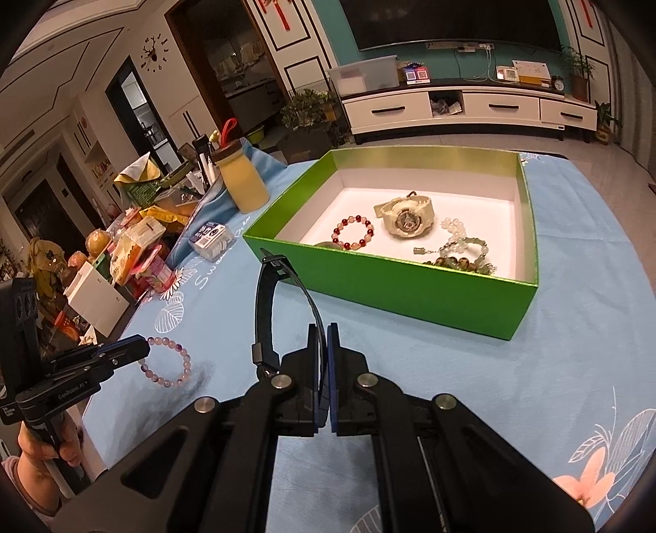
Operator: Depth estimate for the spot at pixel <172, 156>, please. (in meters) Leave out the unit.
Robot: 3.329
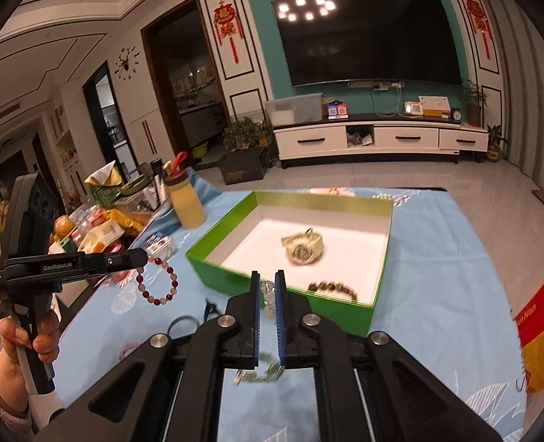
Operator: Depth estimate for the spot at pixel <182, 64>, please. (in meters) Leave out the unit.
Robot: 3.196
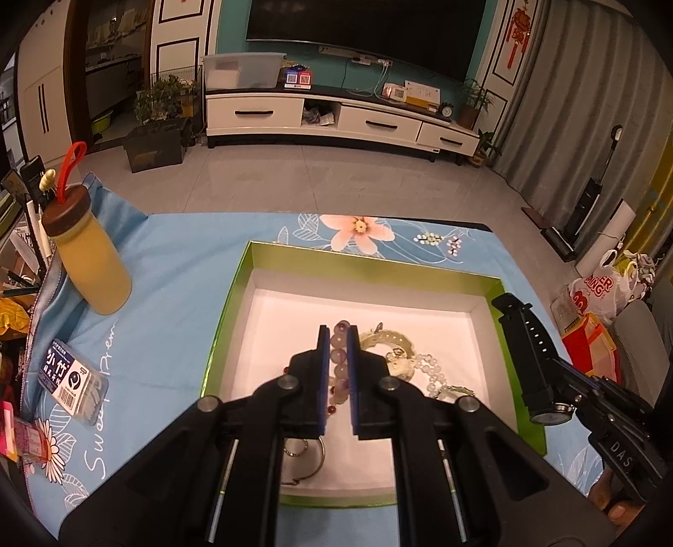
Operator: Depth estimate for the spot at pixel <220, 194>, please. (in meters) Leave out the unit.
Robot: 1.119
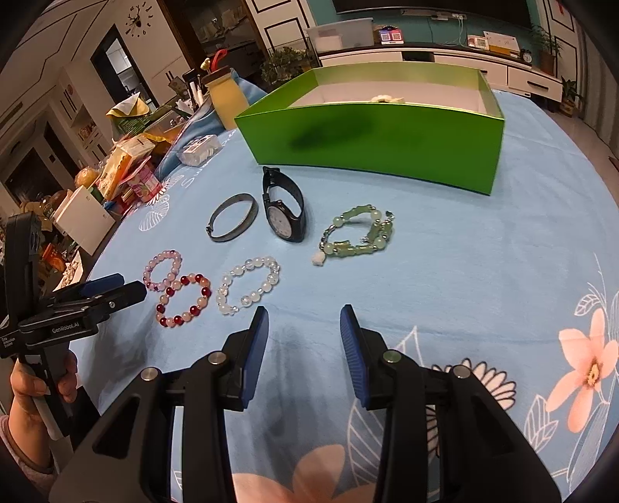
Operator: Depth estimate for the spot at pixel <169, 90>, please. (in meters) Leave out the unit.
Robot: 2.057
